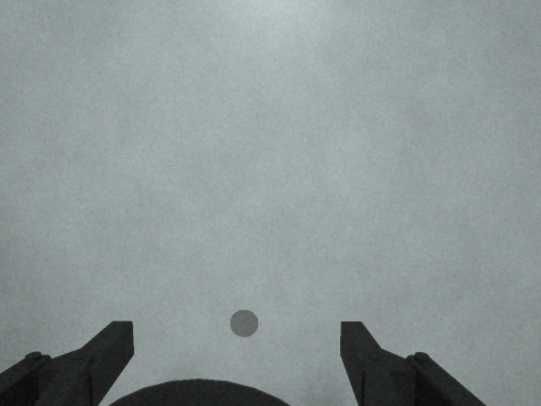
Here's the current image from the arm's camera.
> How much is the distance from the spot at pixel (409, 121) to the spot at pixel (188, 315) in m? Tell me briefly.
Best guess: 0.227 meters.
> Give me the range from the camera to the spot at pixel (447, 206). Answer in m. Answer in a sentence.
It's about 0.283 meters away.
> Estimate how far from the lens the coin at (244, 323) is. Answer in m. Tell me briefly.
About 0.293 meters.
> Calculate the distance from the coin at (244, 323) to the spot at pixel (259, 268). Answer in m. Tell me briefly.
Somewhere around 0.046 meters.
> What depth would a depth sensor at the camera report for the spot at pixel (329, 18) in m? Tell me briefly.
Approximately 0.267 meters.
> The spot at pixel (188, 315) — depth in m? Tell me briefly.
Around 0.295 meters.
